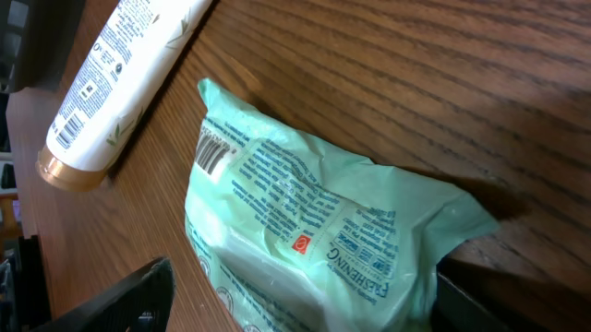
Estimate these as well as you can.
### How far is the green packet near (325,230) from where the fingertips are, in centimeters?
2.0 cm.

